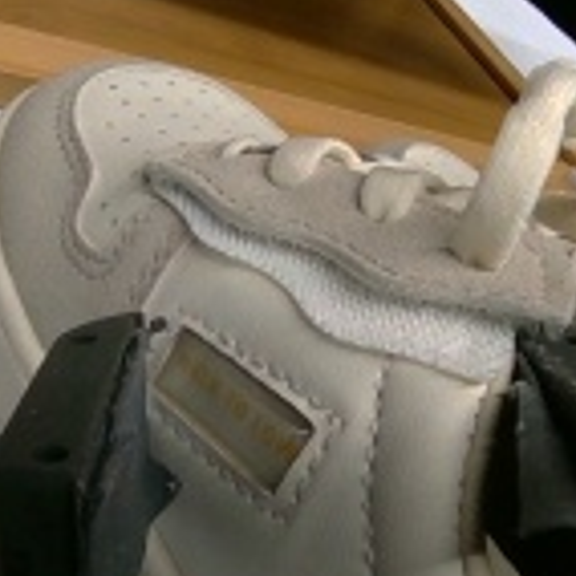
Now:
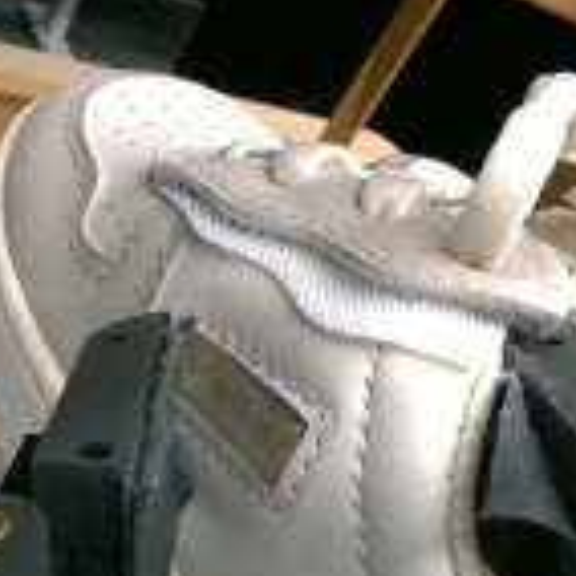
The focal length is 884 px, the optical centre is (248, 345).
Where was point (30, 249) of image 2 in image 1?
moved
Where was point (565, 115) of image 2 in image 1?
moved
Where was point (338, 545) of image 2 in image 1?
moved
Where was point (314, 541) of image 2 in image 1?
moved
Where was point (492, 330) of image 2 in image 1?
moved
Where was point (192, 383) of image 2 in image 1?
moved
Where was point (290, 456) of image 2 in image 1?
moved
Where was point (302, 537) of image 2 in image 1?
moved
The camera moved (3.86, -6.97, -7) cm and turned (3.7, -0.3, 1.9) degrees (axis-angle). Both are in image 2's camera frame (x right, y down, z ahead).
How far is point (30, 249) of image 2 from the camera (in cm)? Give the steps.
Match in image 1: it moved, so can't triangulate
Depth ≈ 13.3 cm
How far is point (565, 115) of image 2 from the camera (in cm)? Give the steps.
Match in image 1: it moved, so can't triangulate
Depth ≈ 10.0 cm
